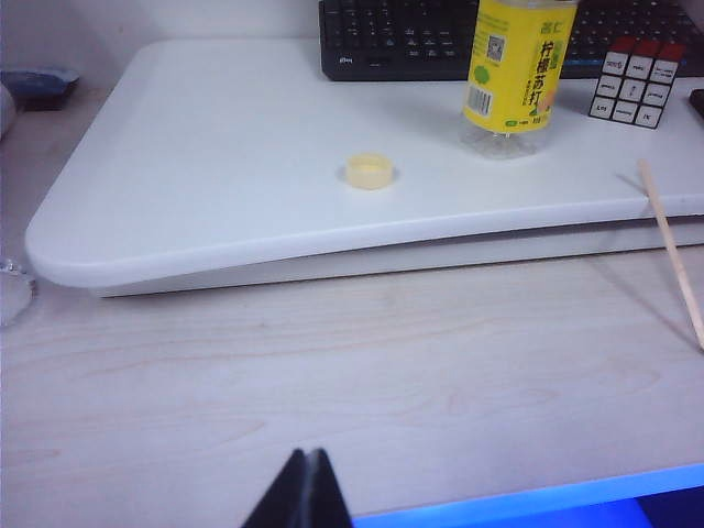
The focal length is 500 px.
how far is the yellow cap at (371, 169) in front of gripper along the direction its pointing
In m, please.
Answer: 0.173 m
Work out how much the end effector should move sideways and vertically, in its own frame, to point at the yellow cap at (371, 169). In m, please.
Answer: Right by 0.019 m / up by 0.081 m
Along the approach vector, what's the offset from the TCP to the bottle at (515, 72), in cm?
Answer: 20.9 cm
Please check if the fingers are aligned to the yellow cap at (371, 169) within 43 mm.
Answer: No
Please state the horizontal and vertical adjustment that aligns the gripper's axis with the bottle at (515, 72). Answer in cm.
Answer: Right by 11.4 cm / up by 13.9 cm
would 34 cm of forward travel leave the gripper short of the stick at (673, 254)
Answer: No
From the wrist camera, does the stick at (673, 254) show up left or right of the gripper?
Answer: Right
